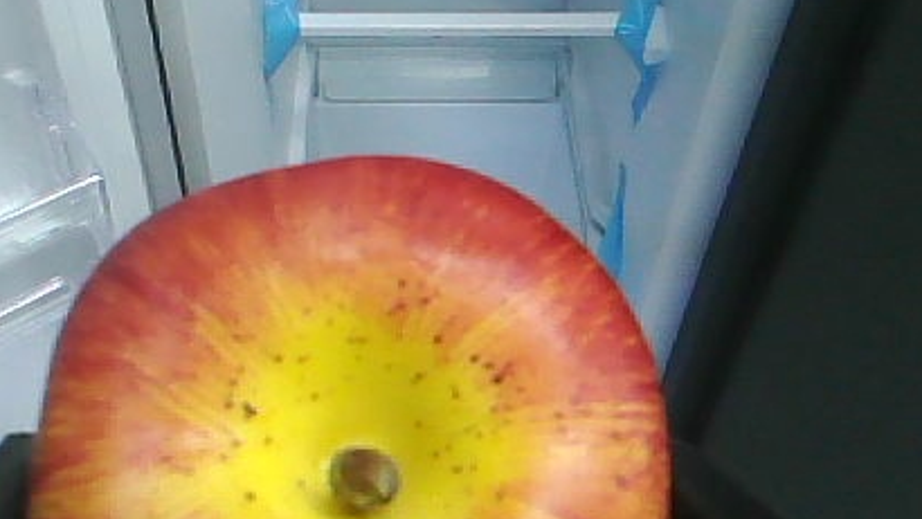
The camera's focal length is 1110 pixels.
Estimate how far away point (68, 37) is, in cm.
51.7
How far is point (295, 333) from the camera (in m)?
0.099
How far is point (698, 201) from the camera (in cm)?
76.2
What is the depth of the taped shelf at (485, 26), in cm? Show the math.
Actual span ≈ 22.5 cm
Edge pixels: (300, 26), (615, 26)
Span in pixels = 615 − 300 = 315 px
Depth = focal length × actual span / span in pixels = 1110 × 22.5 / 315 = 79.3 cm
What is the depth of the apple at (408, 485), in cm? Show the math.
Actual span ≈ 5.5 cm
Edge pixels: (32, 485), (669, 485)
Span in pixels = 669 − 32 = 637 px
Depth = focal length × actual span / span in pixels = 1110 × 5.5 / 637 = 9.6 cm
